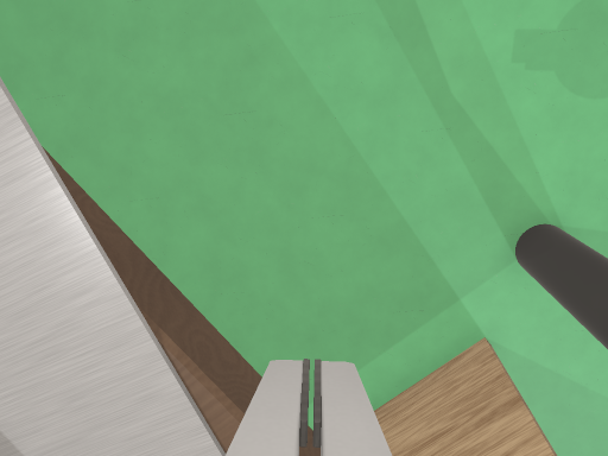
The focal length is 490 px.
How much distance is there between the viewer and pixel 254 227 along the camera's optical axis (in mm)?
869

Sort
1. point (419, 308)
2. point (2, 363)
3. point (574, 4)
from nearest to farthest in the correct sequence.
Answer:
point (2, 363)
point (574, 4)
point (419, 308)

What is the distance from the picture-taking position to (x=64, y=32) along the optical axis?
80.1cm

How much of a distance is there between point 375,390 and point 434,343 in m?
0.146

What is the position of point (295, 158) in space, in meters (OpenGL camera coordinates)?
(-0.015, 0.118, -0.830)

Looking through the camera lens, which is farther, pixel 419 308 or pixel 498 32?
pixel 419 308

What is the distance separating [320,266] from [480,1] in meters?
0.498

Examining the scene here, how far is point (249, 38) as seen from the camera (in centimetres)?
78.3

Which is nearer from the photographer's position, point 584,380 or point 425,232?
point 425,232

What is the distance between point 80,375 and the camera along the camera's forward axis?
0.482 feet

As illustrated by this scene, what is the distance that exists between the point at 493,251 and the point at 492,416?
0.274 meters

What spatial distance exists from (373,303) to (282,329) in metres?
0.178

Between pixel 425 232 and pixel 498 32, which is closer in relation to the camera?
pixel 498 32

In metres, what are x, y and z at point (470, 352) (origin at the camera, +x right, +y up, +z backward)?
(0.303, -0.226, -0.889)

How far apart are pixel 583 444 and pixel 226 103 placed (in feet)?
3.028

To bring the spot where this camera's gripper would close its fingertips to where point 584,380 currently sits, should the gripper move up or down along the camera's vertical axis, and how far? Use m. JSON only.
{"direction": "down", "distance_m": 0.255}

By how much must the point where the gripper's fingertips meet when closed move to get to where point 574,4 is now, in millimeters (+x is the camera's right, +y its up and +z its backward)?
(407, 366, -644)

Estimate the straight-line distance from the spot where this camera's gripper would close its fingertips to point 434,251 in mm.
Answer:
796

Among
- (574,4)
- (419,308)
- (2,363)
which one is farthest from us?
(419,308)

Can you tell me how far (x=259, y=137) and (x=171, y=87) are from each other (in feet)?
0.546

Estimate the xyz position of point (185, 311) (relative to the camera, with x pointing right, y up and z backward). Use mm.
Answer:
(-39, -28, -162)

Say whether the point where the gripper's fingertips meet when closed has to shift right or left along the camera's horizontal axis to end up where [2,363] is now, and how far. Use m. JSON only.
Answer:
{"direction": "left", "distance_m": 0.092}

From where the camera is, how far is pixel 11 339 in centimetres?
14.5

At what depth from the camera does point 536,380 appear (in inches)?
35.89

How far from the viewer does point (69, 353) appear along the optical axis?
5.71 inches

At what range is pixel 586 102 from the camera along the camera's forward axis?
775 mm

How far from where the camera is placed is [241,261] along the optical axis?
2.913 feet
